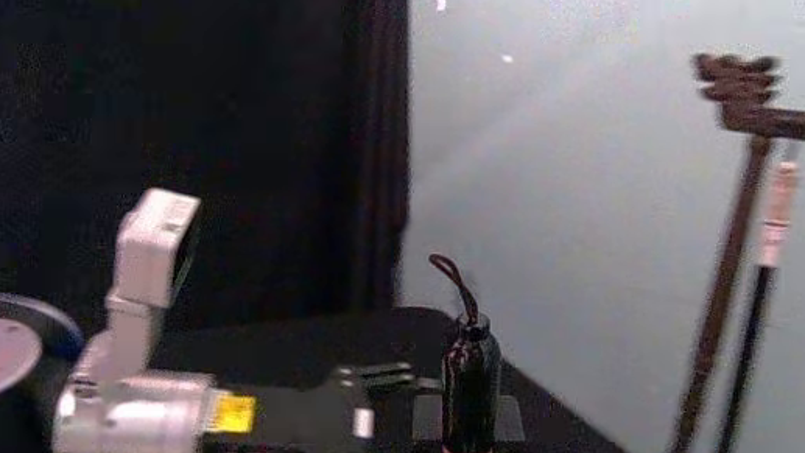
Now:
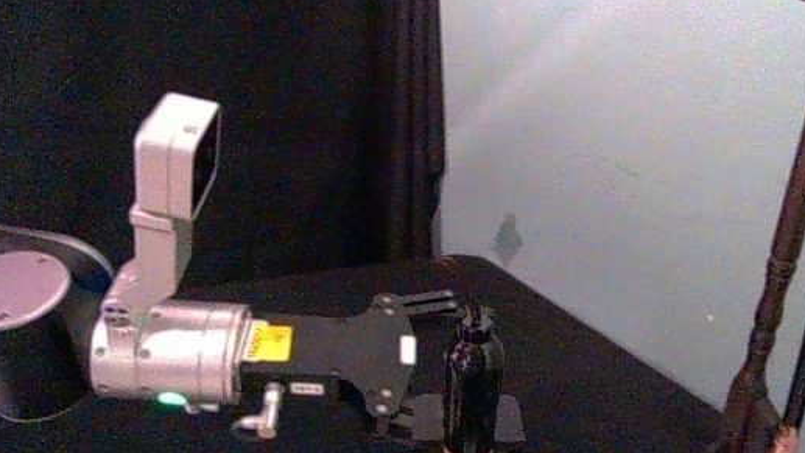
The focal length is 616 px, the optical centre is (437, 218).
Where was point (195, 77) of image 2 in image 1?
[167, 124]
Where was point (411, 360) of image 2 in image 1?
[366, 433]
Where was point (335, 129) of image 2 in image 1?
[303, 179]
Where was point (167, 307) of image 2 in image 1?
[134, 379]
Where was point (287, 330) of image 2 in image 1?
[249, 402]
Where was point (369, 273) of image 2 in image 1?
[330, 323]
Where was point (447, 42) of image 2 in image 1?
[416, 101]
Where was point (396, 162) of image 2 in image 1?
[361, 213]
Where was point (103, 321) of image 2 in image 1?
[71, 392]
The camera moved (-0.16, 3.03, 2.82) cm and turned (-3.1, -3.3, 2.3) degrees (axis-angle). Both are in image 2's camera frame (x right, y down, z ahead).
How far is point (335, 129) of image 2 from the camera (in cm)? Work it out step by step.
Match in image 1: (303, 179)
Lens distortion: small
Without the rotation = (303, 179) rotated by (3.1, 3.3, -2.3) degrees = (337, 151)
Parallax in y = 151 - 129 = 22 px
Pixels from centre = 151 - 218 = -67 px
Depth = (focal length * move down - pixels from centre * move ahead) / parallax = (616 * 3.03 - (-67) * 2.82) / 22 = (1866.48 - (-188.94)) / 22 = 2055.42 / 22 = 93.4 cm
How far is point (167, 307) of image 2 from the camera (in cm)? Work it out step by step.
Match in image 1: (134, 379)
Lens distortion: small
Without the rotation = (134, 379) rotated by (3.1, 3.3, -2.3) degrees = (186, 351)
Parallax in y = 351 - 307 = 44 px
Pixels from centre = 351 - 218 = 133 px
Depth = (focal length * move down - pixels from centre * move ahead) / parallax = (616 * 3.03 - 133 * 2.82) / 44 = (1866.48 - 375.06) / 44 = 1491.42 / 44 = 33.9 cm
